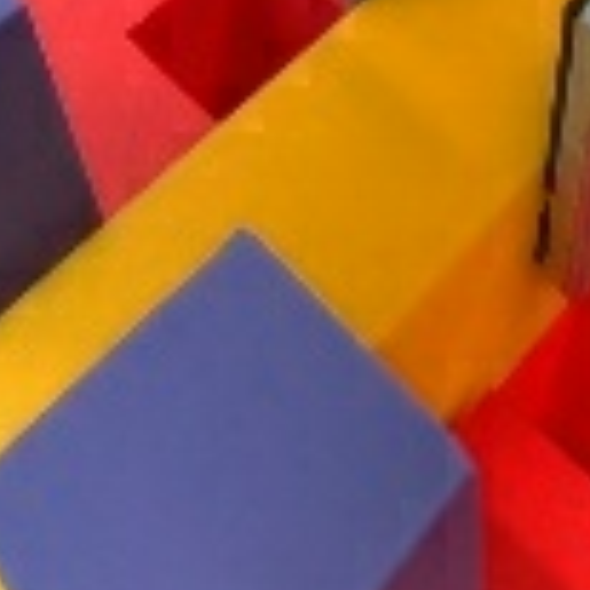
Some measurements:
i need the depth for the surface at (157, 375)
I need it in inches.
~3.0 inches.
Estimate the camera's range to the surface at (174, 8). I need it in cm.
~20.3 centimeters.
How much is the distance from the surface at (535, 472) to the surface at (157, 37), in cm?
~11.6 centimeters.
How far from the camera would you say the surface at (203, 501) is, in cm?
~7.0 centimeters.
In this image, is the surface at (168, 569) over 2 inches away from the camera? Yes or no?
Yes.
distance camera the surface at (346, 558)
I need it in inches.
~2.6 inches.
